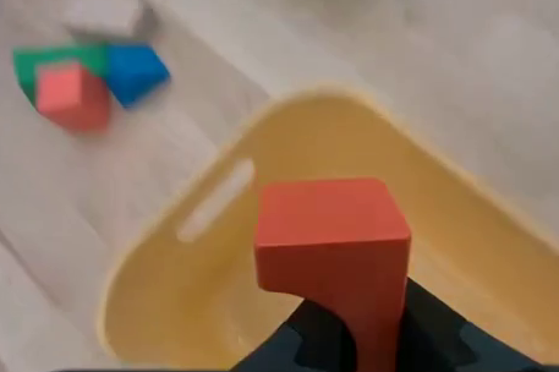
- the blue block at (138,72) z distance from camera: 255 millimetres.
- more distant: the red block at (334,236) or the yellow bin: The yellow bin.
- the blue block at (138,72) measured width: 39 millimetres.
- Euclidean the red block at (334,236)–the blue block at (138,72): 238 millimetres.
